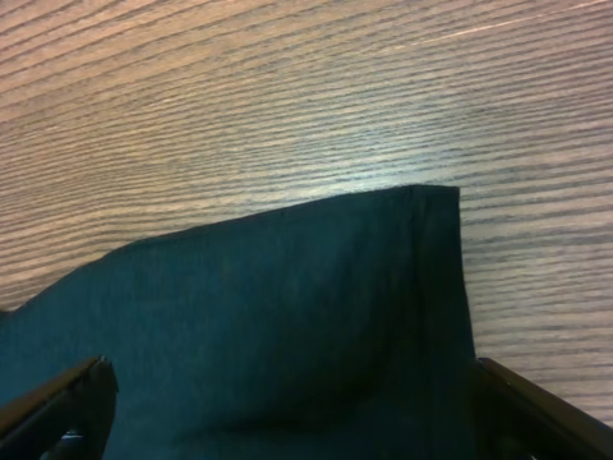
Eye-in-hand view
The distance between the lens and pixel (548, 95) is 16.2 cm.
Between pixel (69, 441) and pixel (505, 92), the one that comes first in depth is pixel (69, 441).
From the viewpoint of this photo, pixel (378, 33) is 17.7 cm away.
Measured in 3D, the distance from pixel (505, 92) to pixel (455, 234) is 5.9 cm.
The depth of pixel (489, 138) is 16.5 cm.
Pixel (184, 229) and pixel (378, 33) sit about 12.0 cm from each other.
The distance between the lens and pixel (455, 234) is 16.3 cm.
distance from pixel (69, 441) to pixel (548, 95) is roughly 18.7 cm
